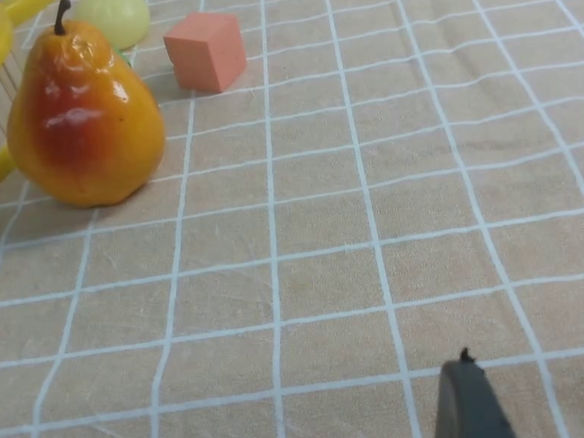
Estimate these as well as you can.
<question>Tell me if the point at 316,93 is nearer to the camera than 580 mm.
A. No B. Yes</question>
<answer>B</answer>
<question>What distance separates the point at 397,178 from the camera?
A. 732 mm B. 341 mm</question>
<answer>B</answer>
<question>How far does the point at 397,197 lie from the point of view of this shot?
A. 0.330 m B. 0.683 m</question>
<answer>A</answer>
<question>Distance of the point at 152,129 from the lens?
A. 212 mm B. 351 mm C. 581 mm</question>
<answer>B</answer>
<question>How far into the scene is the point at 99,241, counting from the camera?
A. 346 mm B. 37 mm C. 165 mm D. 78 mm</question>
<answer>A</answer>
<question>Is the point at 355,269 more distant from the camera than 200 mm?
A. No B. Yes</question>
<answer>B</answer>
